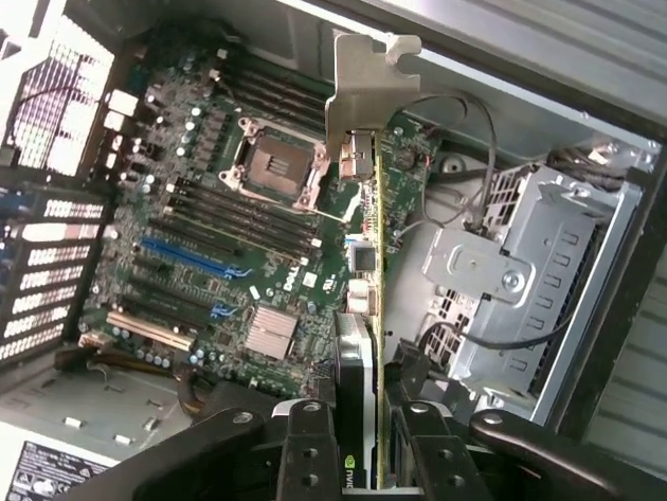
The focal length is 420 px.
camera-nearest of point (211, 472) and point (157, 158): point (211, 472)
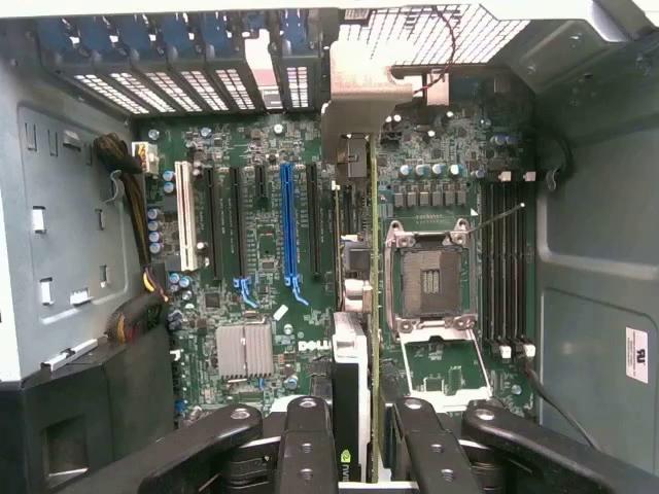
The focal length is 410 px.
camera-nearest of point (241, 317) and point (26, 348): point (26, 348)
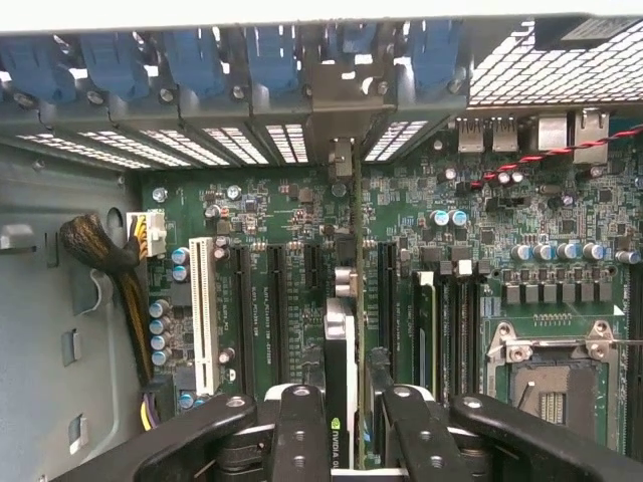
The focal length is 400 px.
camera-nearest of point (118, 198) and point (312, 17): point (312, 17)
